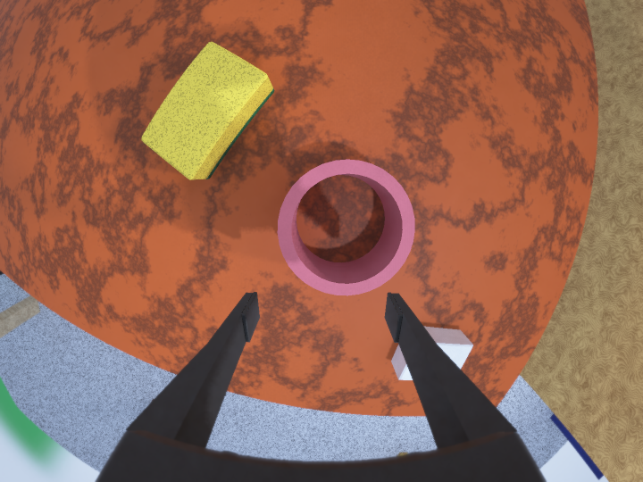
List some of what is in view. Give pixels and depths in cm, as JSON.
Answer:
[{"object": "sponge", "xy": [207, 112], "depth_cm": 16.2}]

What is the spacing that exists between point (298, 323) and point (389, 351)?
10.2 centimetres

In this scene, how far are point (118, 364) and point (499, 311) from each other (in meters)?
1.87

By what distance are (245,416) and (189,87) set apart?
160.6cm

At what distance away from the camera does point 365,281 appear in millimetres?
183

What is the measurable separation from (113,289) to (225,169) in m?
0.20

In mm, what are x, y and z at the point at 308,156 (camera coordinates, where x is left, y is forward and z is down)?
(11, 208, -69)

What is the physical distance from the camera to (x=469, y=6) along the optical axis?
169mm

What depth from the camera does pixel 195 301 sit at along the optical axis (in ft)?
0.78

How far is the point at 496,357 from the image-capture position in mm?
268

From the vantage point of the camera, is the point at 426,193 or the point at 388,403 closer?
the point at 426,193

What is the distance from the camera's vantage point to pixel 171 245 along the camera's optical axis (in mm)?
222

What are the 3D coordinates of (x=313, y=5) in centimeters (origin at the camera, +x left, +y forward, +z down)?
(0.7, 17.3, -21.7)

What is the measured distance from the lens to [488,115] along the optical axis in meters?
0.20

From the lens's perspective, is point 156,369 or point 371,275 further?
point 156,369

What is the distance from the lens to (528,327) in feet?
0.85

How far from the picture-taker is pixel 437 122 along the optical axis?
202 mm
